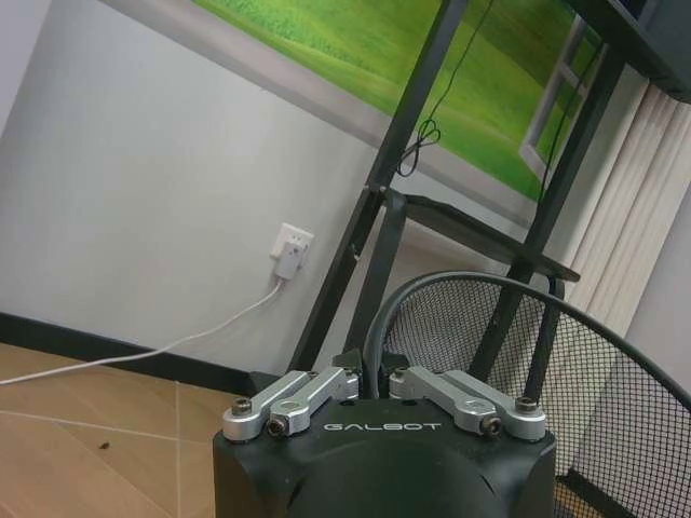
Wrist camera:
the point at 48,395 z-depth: 742 millimeters.
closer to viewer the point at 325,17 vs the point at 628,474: The point at 325,17.
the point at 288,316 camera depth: 1059 millimeters.
